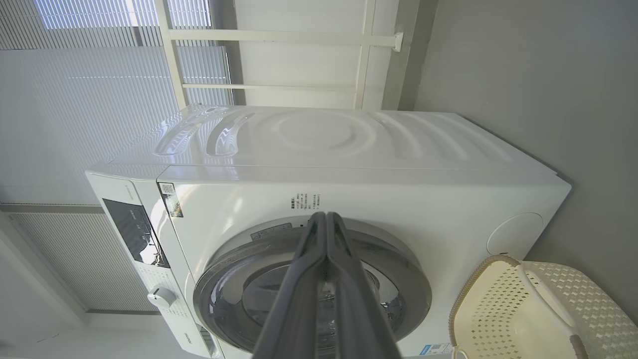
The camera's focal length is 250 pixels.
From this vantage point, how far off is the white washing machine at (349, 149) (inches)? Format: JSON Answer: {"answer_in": 17.7}
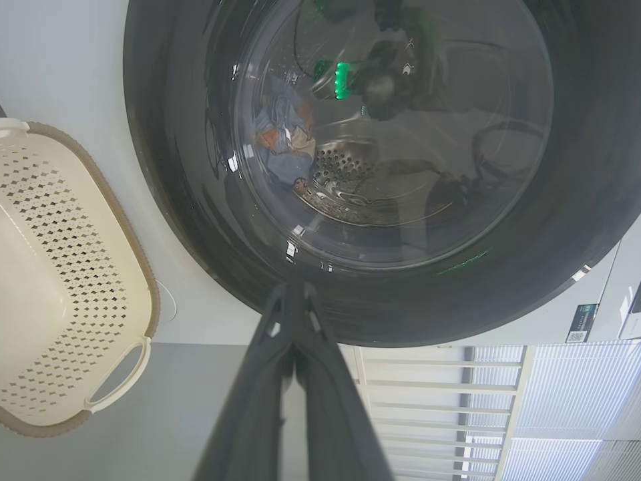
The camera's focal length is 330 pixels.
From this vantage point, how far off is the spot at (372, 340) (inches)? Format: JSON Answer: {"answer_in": 15.2}
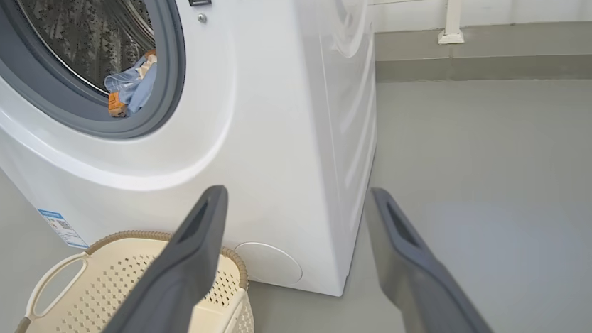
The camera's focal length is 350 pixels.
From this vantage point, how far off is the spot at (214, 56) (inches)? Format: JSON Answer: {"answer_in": 12.6}
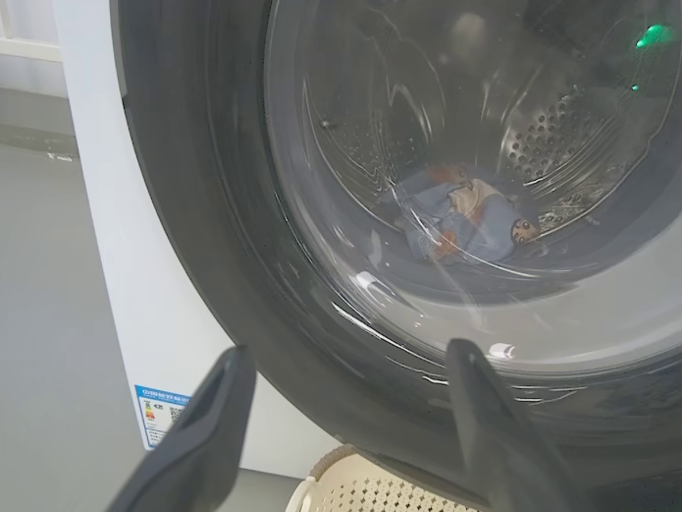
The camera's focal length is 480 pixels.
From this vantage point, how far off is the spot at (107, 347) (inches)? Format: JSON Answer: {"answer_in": 26.8}
